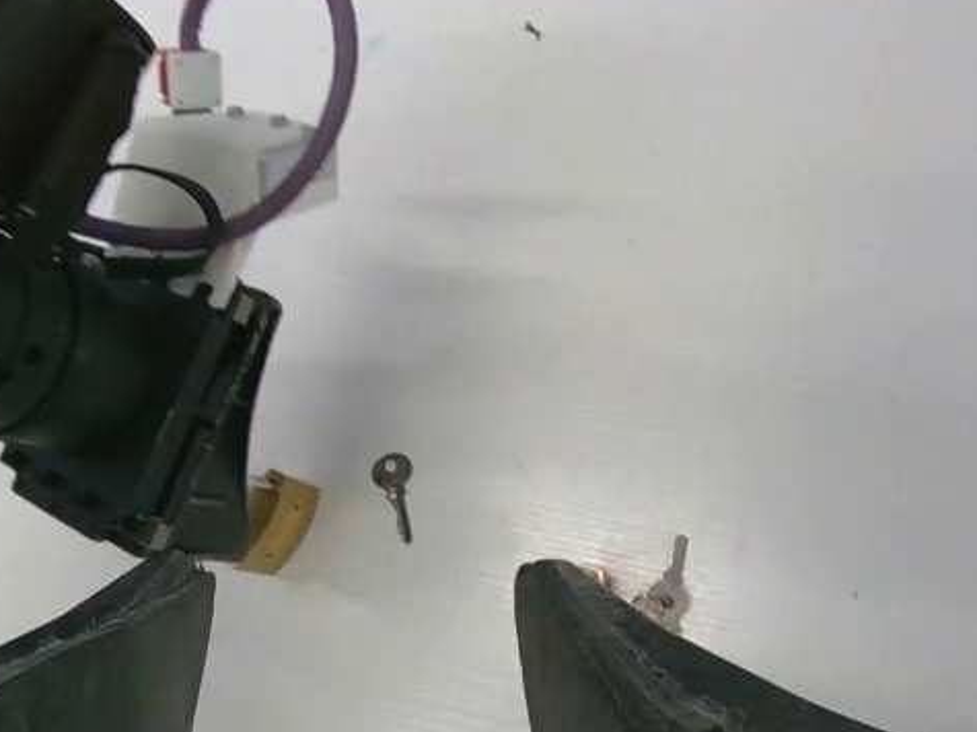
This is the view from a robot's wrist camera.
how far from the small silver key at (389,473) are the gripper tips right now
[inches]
approximately 10.6 in
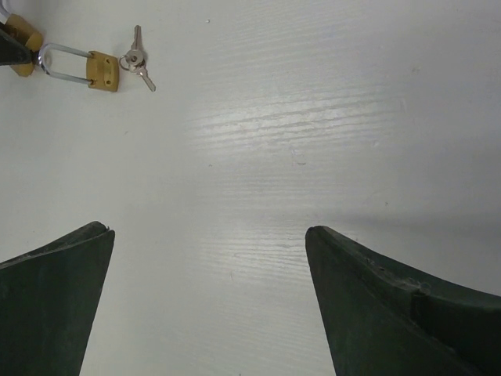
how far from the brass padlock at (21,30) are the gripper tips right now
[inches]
approximately 12.2 in
